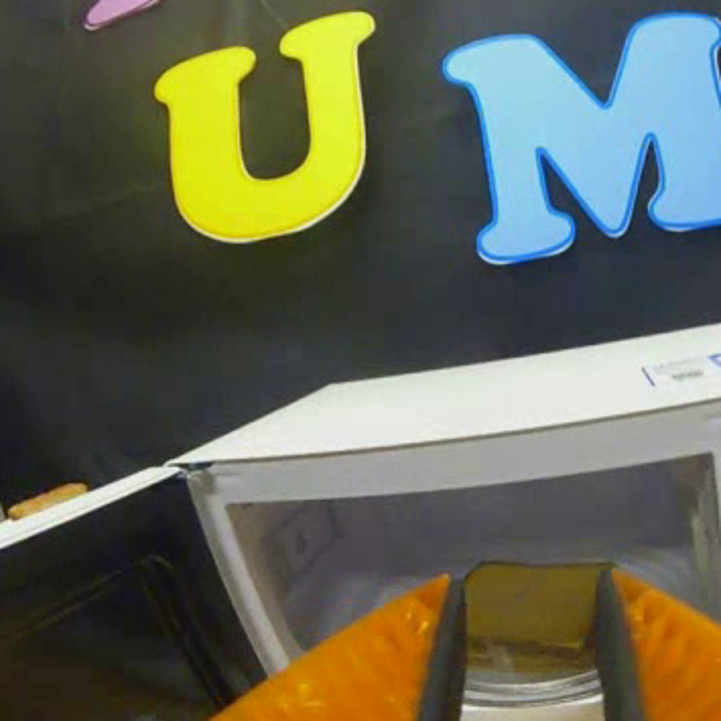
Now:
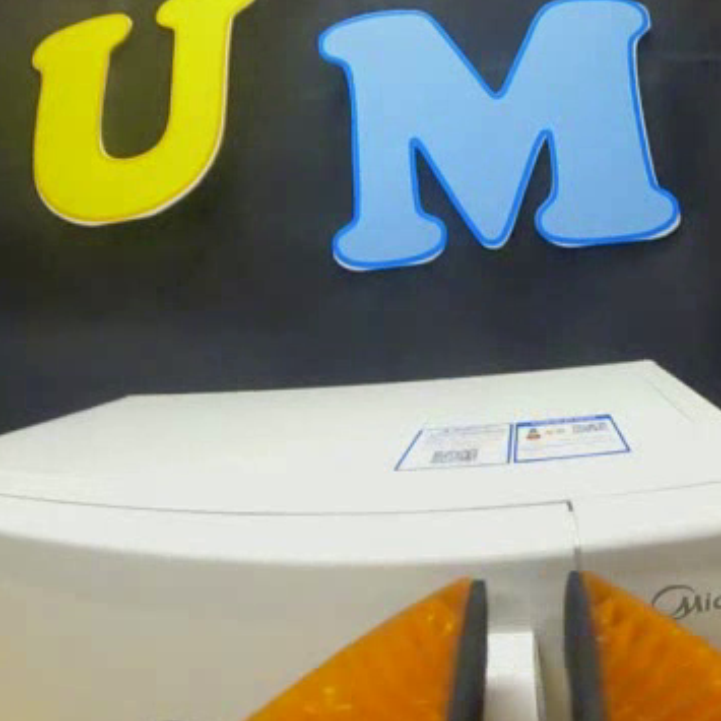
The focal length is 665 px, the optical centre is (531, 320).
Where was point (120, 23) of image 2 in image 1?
[242, 56]
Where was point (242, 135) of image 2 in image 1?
[378, 153]
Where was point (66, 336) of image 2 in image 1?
[224, 341]
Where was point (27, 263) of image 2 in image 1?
[172, 283]
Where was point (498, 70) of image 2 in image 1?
[603, 83]
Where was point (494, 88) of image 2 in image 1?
[602, 99]
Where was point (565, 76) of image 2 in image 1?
[661, 85]
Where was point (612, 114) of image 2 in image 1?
[703, 116]
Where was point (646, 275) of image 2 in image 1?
out of view
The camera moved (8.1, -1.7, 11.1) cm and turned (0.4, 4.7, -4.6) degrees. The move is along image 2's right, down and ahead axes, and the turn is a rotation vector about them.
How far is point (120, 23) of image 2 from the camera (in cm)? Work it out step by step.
Same point in image 1: (242, 56)
Lens distortion: too large to triangulate
Depth ≈ 61.7 cm
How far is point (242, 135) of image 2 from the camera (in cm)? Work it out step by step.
Same point in image 1: (378, 153)
Lens distortion: too large to triangulate
Depth ≈ 61.9 cm
